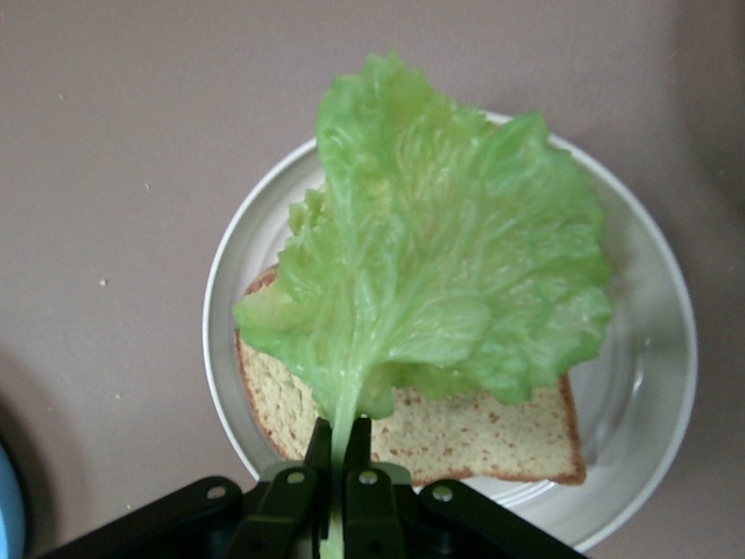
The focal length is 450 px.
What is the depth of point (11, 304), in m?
0.269
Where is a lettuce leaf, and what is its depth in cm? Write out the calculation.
Position in the image: (437, 274)
Edge pixels: (289, 225), (594, 355)
Size in pixels = sqrt((594 - 289)^2 + (355 - 225)^2) = 332 px
True size ≈ 10.1 cm
Depth = focal length * true size / size in pixels = 450 * 10.1 / 332 = 13.7 cm
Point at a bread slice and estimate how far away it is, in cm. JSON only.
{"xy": [466, 437], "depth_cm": 18.7}
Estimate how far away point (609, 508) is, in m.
0.176
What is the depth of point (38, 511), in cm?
29.2
